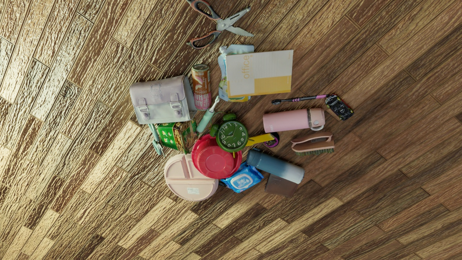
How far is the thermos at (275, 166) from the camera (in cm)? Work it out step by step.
Edge pixels: (247, 155), (303, 177)
Physical size across the line of sight ~ 22.4 cm
Size in the image = sqrt((303 - 247)**2 + (177 - 155)**2) = 60 px
Focal length ~ 330 px
Distance from the camera = focal length * physical size / size in the image = 330 * 22.4 / 60 = 123.2 cm
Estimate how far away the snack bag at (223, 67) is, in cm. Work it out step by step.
Edge pixels: (236, 44), (234, 102)
Physical size across the line of sight ~ 18.3 cm
Size in the image = sqrt((236 - 234)**2 + (102 - 44)**2) = 58 px
Distance from the camera = focal length * physical size / size in the image = 330 * 18.3 / 58 = 104.1 cm
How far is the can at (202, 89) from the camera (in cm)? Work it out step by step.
Edge pixels: (199, 64), (203, 110)
Physical size across the line of sight ~ 15.2 cm
Size in the image = sqrt((203 - 199)**2 + (110 - 64)**2) = 46 px
Distance from the camera = focal length * physical size / size in the image = 330 * 15.2 / 46 = 109.0 cm
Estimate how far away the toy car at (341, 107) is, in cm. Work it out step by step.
Edge pixels: (327, 95), (349, 117)
Physical size across the line of sight ~ 10.2 cm
Size in the image = sqrt((349 - 327)**2 + (117 - 95)**2) = 31 px
Distance from the camera = focal length * physical size / size in the image = 330 * 10.2 / 31 = 108.6 cm
